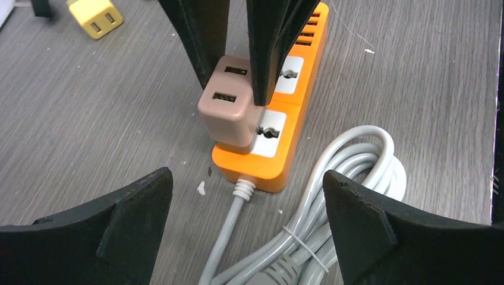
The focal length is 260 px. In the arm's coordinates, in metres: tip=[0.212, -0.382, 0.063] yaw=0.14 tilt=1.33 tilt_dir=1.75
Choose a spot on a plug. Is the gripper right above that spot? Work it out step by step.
Plug: at (232, 115)
Where the gripper would land: (253, 184)
Gap right in the image ≈ -0.001 m
Gap up in the image ≈ 0.019 m
Image right, in the arm's axes = (cos(yaw), sin(yaw)) = (cos(0.14), sin(0.14)) = (0.990, 0.140)
Image up, in the arm's axes = (-sin(yaw), cos(yaw)) = (-0.140, 0.990)
Move = gap right × image right + gap up × image up = -0.001 × (0.990, 0.140) + 0.019 × (-0.140, 0.990) = (-0.004, 0.019) m
Target = tip + move = (0.212, -0.382) + (-0.004, 0.019) = (0.208, -0.363) m
Length of the move = √((-0.004)² + 0.019²) = 0.019 m
Lined up (within 0.02 m)? 0.019 < 0.02, so yes
